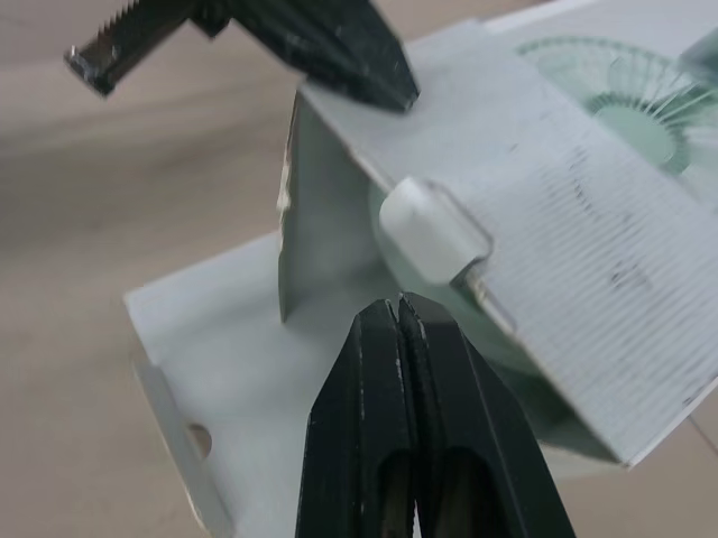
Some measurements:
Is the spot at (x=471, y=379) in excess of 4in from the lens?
Nope.
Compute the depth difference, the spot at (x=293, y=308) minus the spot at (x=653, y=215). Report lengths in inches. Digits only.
3.4
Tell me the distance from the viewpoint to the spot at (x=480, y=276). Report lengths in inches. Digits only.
4.3
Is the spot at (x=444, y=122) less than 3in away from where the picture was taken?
Nope.
